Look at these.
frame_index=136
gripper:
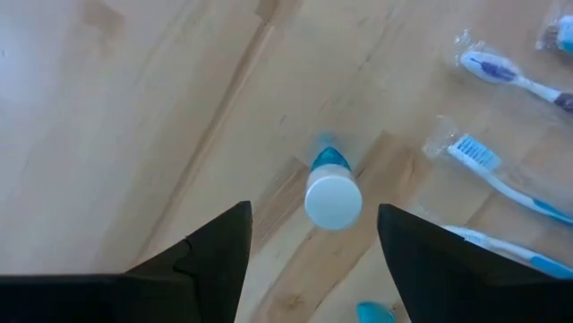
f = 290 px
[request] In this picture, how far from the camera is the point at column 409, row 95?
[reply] Approx. 18.9 cm
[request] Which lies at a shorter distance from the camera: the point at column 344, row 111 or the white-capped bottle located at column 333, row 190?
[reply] The white-capped bottle located at column 333, row 190
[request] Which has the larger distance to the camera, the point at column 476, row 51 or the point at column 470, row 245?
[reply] The point at column 476, row 51
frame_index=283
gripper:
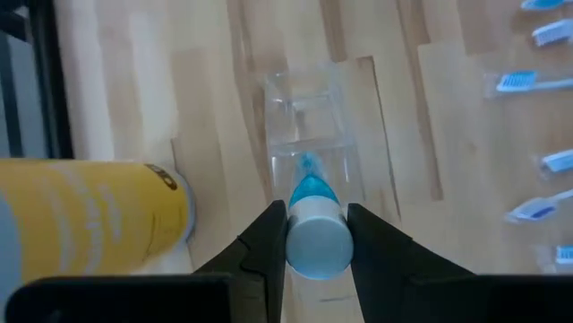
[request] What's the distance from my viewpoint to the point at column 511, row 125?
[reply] Approx. 26.6 cm
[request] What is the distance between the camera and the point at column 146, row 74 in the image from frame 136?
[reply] Approx. 19.8 cm
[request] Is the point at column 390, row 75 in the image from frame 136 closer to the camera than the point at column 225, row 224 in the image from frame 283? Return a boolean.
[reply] True
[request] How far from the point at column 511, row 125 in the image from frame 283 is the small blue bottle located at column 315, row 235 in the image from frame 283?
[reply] Approx. 27.3 cm
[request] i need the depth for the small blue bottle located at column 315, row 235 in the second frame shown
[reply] Approx. 8.9 cm
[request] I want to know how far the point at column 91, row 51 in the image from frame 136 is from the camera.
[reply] Approx. 19.7 cm
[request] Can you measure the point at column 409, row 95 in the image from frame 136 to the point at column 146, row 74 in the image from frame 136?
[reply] Approx. 17.8 cm
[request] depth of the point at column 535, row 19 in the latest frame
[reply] Approx. 26.3 cm
